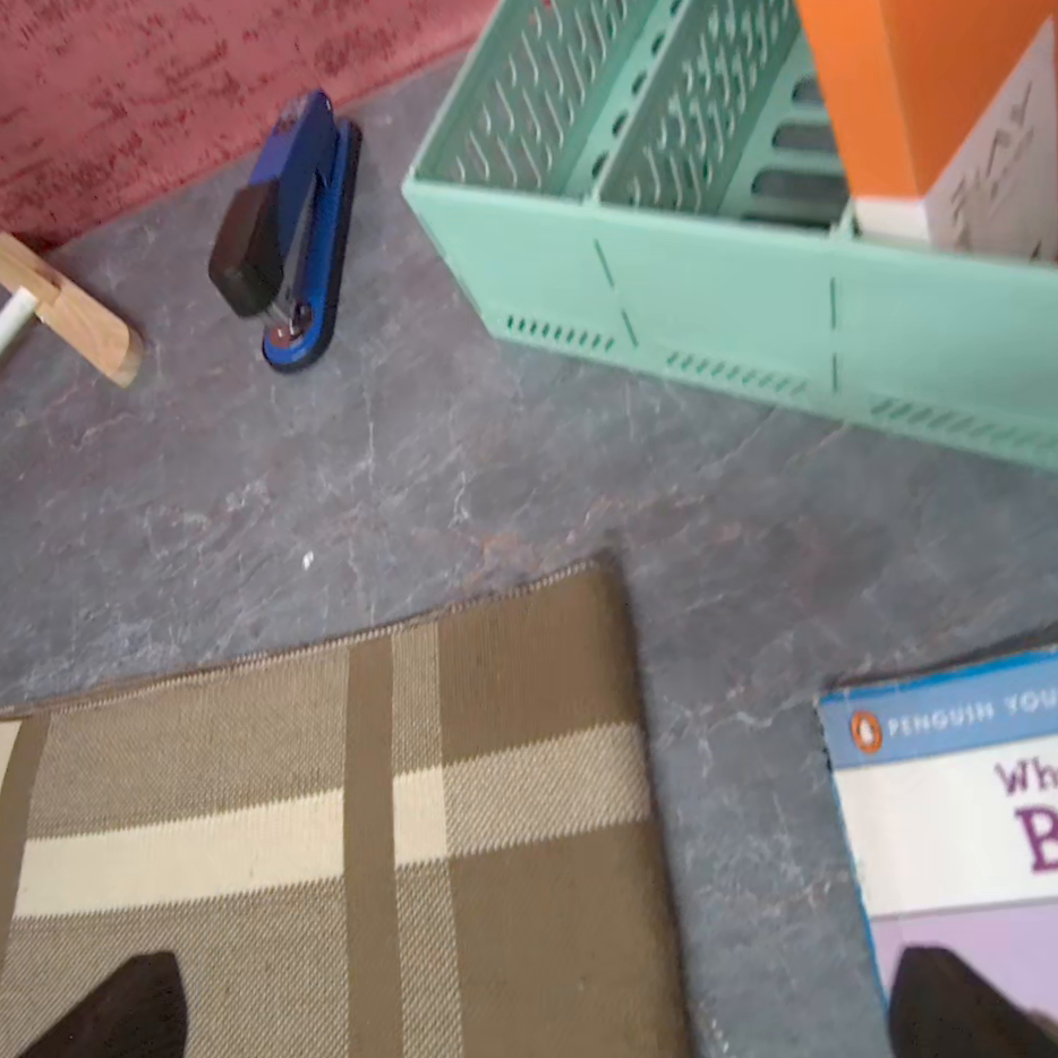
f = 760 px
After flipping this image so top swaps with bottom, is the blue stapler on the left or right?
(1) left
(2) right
(1) left
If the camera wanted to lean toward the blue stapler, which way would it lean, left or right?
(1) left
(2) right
(1) left
